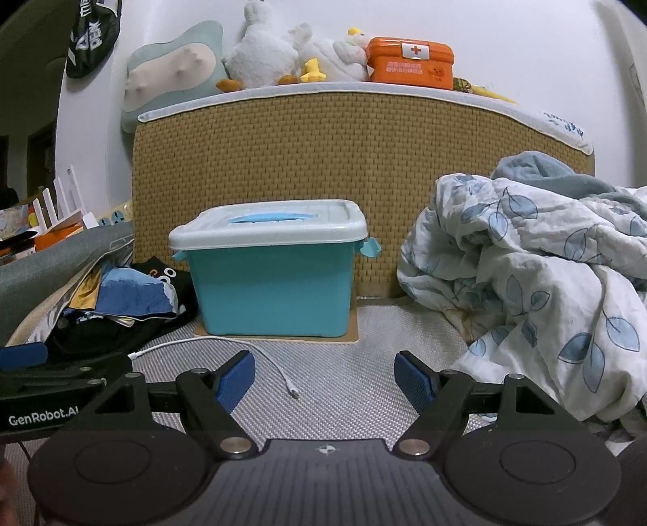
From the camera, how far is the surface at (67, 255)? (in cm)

38.7cm

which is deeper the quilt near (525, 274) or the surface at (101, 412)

the quilt near (525, 274)

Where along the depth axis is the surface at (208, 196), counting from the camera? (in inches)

22.8in

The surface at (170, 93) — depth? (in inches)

21.9in

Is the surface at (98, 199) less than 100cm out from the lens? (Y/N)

Y

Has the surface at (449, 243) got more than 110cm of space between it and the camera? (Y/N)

N

